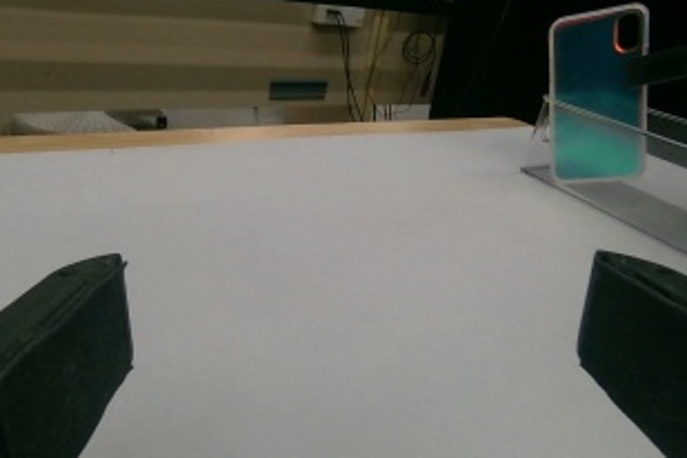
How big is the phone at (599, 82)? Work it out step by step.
Actual size ~ 14.6 cm
Edges: (599, 10), (599, 178)
Size in the image = 178 - 10 = 168 px
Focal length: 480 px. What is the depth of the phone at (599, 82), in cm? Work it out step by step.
Distance = focal length * actual size / size in the image = 480 * 14.6 / 168 = 41.7 cm
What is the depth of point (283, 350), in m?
0.221
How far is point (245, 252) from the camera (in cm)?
28.8
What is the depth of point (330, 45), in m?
1.571
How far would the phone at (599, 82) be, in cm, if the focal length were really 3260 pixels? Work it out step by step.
Distance = focal length * actual size / size in the image = 3260 * 14.6 / 168 = 283.3 cm
